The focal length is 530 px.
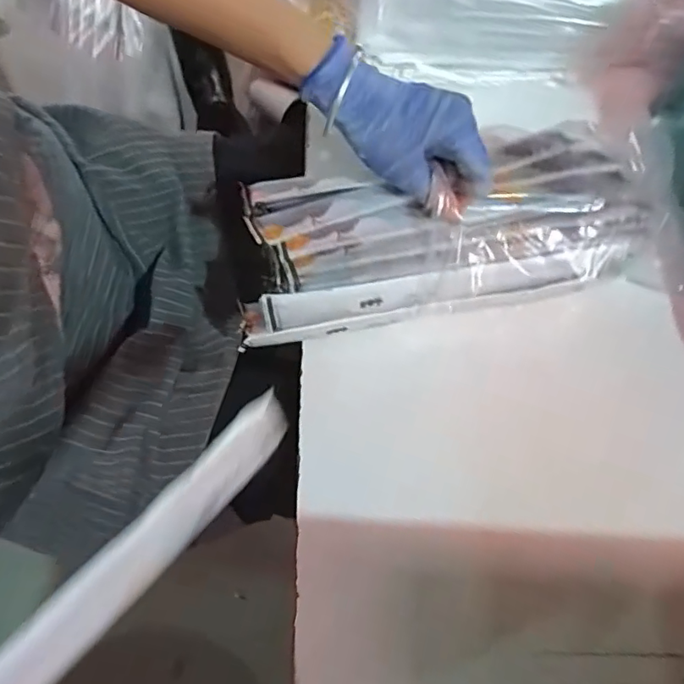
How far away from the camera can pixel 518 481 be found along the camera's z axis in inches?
19.19

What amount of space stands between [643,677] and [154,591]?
0.660m

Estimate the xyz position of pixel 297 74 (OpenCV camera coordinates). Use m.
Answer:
(-0.028, -0.171, 0.339)

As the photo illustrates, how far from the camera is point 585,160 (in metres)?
0.415

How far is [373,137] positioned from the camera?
13.40 inches

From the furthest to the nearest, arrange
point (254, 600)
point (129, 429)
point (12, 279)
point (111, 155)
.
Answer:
point (254, 600) > point (111, 155) > point (129, 429) > point (12, 279)

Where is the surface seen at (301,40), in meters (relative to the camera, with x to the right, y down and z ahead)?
(-0.025, -0.184, 0.324)

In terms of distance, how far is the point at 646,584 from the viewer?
0.375m

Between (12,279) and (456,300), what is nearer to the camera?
(12,279)

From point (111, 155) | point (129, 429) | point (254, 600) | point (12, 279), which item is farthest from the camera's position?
point (254, 600)

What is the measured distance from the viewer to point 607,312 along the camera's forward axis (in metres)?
0.481

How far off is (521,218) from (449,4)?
24.1 centimetres

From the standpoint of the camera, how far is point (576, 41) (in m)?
0.521

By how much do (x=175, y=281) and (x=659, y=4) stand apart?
0.512 metres

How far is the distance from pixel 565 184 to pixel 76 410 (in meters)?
0.408

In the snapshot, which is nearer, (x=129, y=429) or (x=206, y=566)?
(x=129, y=429)

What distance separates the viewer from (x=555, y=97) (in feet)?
1.829

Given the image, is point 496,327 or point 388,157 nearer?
point 388,157

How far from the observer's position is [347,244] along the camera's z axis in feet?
1.256

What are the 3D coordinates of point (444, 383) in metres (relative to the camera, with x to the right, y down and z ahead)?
(0.100, 0.040, 0.515)

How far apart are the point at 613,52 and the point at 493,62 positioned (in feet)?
0.385

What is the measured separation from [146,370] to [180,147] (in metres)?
0.210

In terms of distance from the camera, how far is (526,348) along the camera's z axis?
50.6 centimetres
